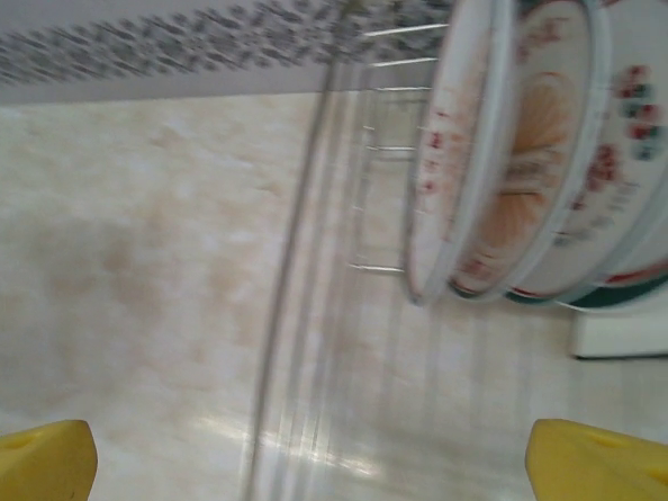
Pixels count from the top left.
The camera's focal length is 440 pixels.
Looking at this photo directly, which side of the picture is the round plate at [477, 141] on, right or left?
Answer:
right
When adding a border on one side to centre the white plate at [619, 205], which side gets the border, right or left?
Answer:
right
Does the white plate at [619, 205] appear somewhere other than left of the photo's centre?
Answer:
yes
